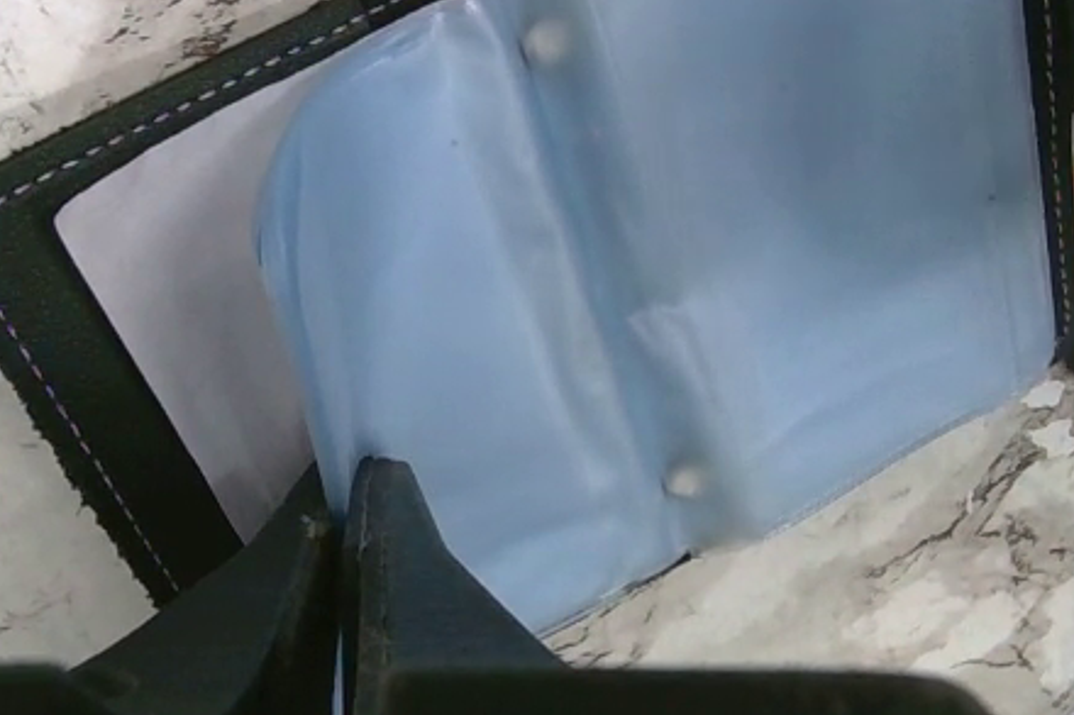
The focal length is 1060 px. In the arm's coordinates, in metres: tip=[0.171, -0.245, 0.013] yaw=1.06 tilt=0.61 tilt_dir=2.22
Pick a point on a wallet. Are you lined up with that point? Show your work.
Wallet: pixel (589, 228)
Where the gripper would land, going straight down: (350, 480)
Gap right in the image ≈ 0.034 m
Gap up in the image ≈ 0.034 m
Image right, in the arm's axes = (cos(yaw), sin(yaw)) = (cos(1.06), sin(1.06)) = (0.489, 0.872)
Image up, in the arm's axes = (-sin(yaw), cos(yaw)) = (-0.872, 0.489)
Move = gap right × image right + gap up × image up = 0.034 × (0.489, 0.872) + 0.034 × (-0.872, 0.489) = (-0.013, 0.046) m
Goal = tip + move = (0.171, -0.245) + (-0.013, 0.046) = (0.158, -0.199) m
Length of the move = √((-0.013)² + 0.046²) = 0.048 m
Lined up (within 0.02 m)? 0.048 ≥ 0.02, so no
